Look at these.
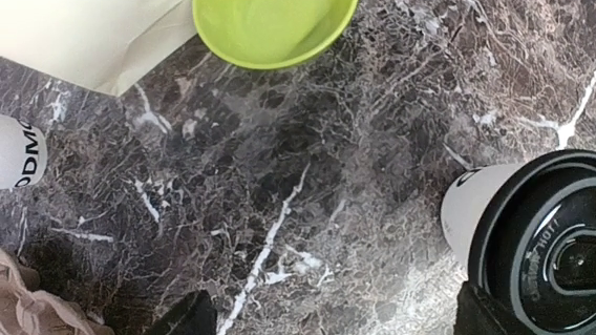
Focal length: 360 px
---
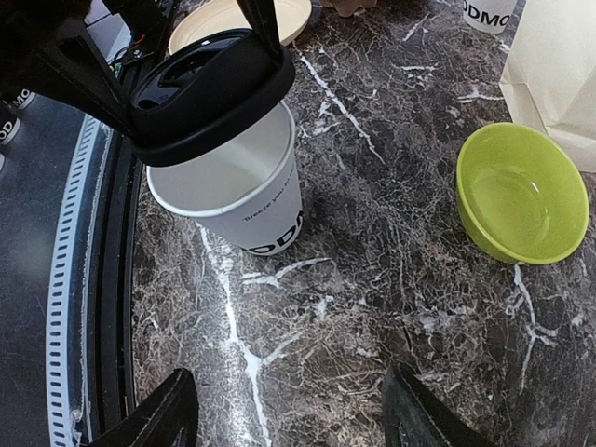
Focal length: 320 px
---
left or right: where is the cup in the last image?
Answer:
right
